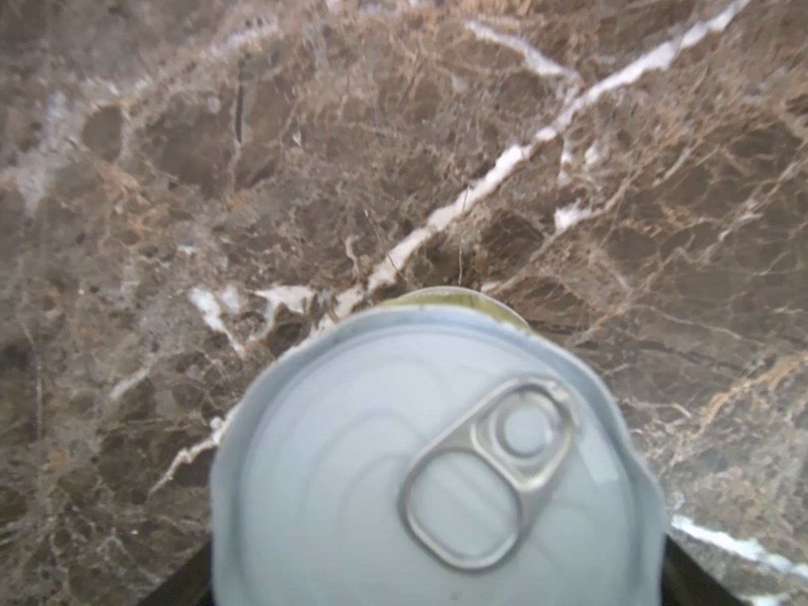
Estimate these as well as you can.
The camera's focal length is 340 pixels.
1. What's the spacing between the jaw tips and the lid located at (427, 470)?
4.6 cm
